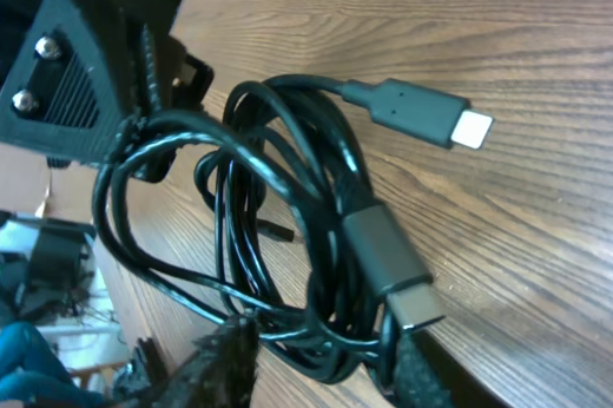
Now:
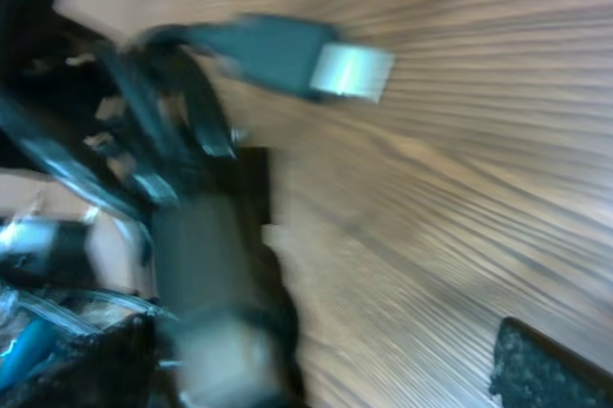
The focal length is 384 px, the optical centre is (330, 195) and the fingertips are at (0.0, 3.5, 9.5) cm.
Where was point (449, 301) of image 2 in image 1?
[464, 321]
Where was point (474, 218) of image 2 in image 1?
[493, 250]
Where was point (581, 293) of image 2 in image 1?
[589, 321]
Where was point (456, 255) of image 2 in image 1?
[474, 281]
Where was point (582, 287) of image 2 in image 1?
[590, 316]
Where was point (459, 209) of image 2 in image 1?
[479, 240]
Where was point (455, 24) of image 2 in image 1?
[483, 80]
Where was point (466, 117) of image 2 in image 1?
[489, 161]
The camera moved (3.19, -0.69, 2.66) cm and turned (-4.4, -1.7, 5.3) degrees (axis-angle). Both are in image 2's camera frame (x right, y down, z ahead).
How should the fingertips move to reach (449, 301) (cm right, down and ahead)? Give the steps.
In image 1: (464, 321)
Lens distortion: small
Corrected for the turn = (464, 321) rotated by (4.4, 1.7, -5.3) degrees = (484, 277)
Disparity in x = 484 - 449 = 35 px
Pixels from centre = 484 - 330 = 154 px
Depth = (focal length · move right - pixels from centre · move ahead) / disparity = (384 · 3.19 - 154 · 2.66) / 35 = (1224.96 - 409.64) / 35 = 815.32 / 35 = 23.3 cm
Right of the camera = (x - centre x) · depth / focal length = (449 - 330) · 23.3 / 384 = 7.2 cm
Down from the camera = (y - centre y) · depth / focal length = (301 - 195) · 23.3 / 384 = 6.4 cm
From the fingertips = (right, down, depth) - fingertips = (7.2, 6.4, 23.3) - (0.0, 3.5, 9.5) = (7.2, 2.9, 13.8) cm
Is that point where the fingertips would close? no
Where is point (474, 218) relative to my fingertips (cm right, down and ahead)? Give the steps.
In image 1: (493, 250)
Lens distortion: small
Corrected for the turn = (493, 250) rotated by (4.4, 1.7, -5.3) degrees = (509, 205)
Disparity in x = 509 - 474 = 35 px
Pixels from centre = 509 - 330 = 179 px
Depth = (focal length · move right - pixels from centre · move ahead) / disparity = (384 · 3.19 - 179 · 2.66) / 35 = (1224.96 - 476.14) / 35 = 748.82 / 35 = 21.4 cm
Right of the camera = (x - centre x) · depth / focal length = (474 - 330) · 21.4 / 384 = 8.0 cm
Down from the camera = (y - centre y) · depth / focal length = (218 - 195) · 21.4 / 384 = 1.3 cm
From the fingertips = (right, down, depth) - fingertips = (8.0, 1.3, 21.4) - (0.0, 3.5, 9.5) = (8.0, -2.2, 11.9) cm
Is that point where the fingertips would close? no
